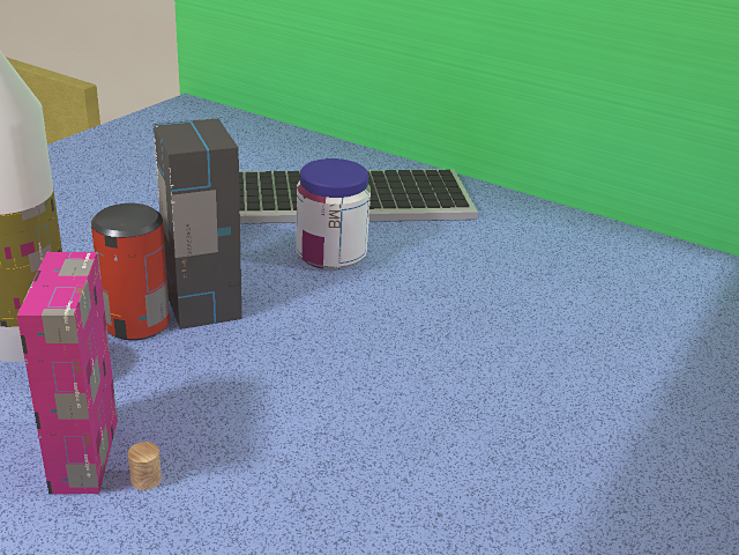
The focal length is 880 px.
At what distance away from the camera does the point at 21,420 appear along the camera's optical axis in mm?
750

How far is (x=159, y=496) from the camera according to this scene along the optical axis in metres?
0.68

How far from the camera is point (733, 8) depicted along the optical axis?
97.2cm

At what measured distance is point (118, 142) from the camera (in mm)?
1278

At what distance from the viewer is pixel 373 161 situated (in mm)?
1271

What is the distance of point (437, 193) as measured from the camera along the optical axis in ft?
3.78

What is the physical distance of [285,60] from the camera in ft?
4.37

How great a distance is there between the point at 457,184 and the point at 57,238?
561 millimetres

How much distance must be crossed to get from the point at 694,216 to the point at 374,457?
1.894 feet

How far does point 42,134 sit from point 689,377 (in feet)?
2.11

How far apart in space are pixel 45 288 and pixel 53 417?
97 millimetres

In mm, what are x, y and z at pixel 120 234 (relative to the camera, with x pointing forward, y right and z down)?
(796, -227, -40)

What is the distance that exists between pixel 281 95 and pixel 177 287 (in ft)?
1.94

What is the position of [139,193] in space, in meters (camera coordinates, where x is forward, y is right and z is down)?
(1.139, -0.301, -0.109)

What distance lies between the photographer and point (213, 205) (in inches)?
32.45

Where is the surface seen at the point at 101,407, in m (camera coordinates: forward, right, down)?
(0.686, -0.212, 0.102)

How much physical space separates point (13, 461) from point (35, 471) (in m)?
0.02

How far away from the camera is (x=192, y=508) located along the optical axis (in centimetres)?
67.6
